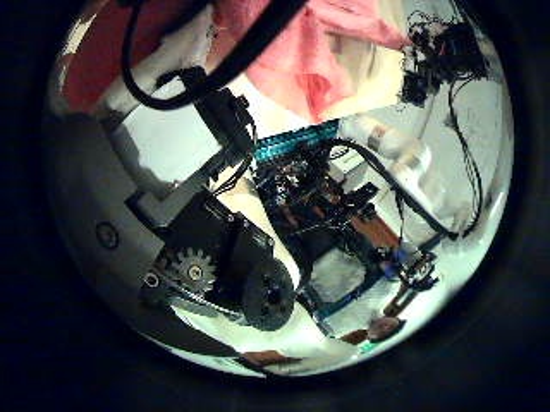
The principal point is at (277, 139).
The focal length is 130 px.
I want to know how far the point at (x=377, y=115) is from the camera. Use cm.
101.8 centimeters or so.

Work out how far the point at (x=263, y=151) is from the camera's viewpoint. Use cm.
Looks like 38.0 centimeters.

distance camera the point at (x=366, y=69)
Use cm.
Roughly 32.3 centimeters.

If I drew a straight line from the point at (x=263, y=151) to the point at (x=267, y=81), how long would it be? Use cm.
Somewhere around 20.6 centimeters.

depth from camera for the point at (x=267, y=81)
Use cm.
The depth is 24.0 centimeters.

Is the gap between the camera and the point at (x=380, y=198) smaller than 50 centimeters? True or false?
false

